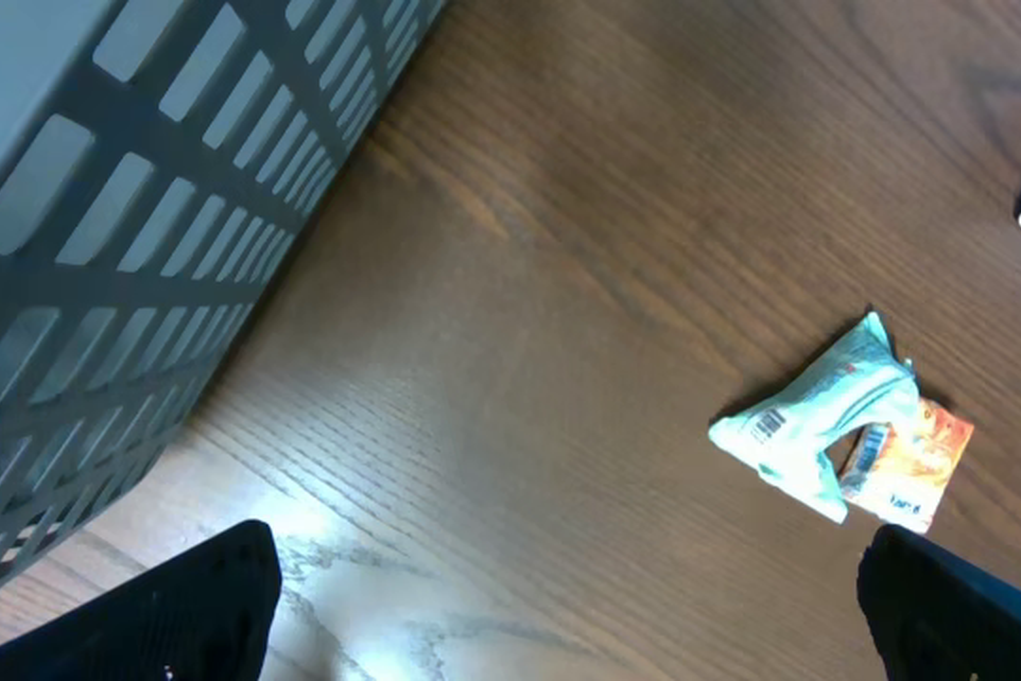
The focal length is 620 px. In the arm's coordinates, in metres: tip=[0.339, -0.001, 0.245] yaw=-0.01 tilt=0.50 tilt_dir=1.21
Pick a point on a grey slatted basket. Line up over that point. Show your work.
Grey slatted basket: at (131, 220)
Going straight down, the gripper lands at: (478, 404)
Error right in the picture ≈ -0.091 m
Error up in the picture ≈ 0.061 m
Picture right, in the arm's axes = (cos(yaw), sin(yaw)) = (cos(-0.01), sin(-0.01)) = (1.000, -0.010)
Picture up, in the arm's axes = (-sin(yaw), cos(yaw)) = (0.010, 1.000)
Move = error right · picture right + error up · picture up = -0.091 · (1.000, -0.010) + 0.061 · (0.010, 1.000) = (-0.090, 0.062) m
Goal = tip + move = (0.339, -0.001) + (-0.090, 0.062) = (0.249, 0.061) m
Length of the move = √((-0.090)² + 0.062²) = 0.109 m
Lined up already (within 0.02 m)? 0.109 ≥ 0.02, so no
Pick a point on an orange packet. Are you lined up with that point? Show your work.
Orange packet: at (899, 466)
Going straight down, the gripper lands at: (478, 404)
Error right in the picture ≈ 0.246 m
Error up in the picture ≈ -0.035 m
Picture right, in the arm's axes = (cos(yaw), sin(yaw)) = (cos(-0.01), sin(-0.01)) = (1.000, -0.010)
Picture up, in the arm's axes = (-sin(yaw), cos(yaw)) = (0.010, 1.000)
Move = error right · picture right + error up · picture up = 0.246 · (1.000, -0.010) + (-0.035) · (0.010, 1.000) = (0.246, -0.037) m
Goal = tip + move = (0.339, -0.001) + (0.246, -0.037) = (0.585, -0.038) m
Length of the move = √(0.246² + (-0.037)²) = 0.249 m
Lined up (within 0.02 m)? 0.249 ≥ 0.02, so no
